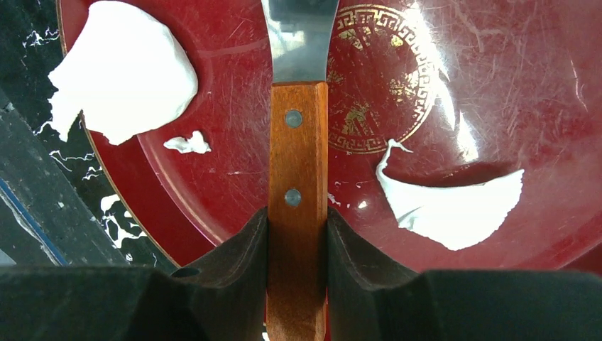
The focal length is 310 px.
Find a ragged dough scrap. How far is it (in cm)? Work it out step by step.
Position in the image: (124, 76)
Edges: (94, 130), (159, 22)
Apparent size = sqrt((159 - 94)**2 + (130 - 22)**2) = 126 px
True size ~ 6.8 cm
Depth = focal length * true size / apparent size = 310 * 6.8 / 126 = 16.7 cm
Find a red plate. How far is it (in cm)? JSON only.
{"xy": [515, 50], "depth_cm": 12.9}
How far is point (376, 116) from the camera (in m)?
0.152
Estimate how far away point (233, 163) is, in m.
0.181
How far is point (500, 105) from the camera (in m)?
0.138
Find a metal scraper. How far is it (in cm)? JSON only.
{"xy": [299, 19], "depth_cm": 12.0}
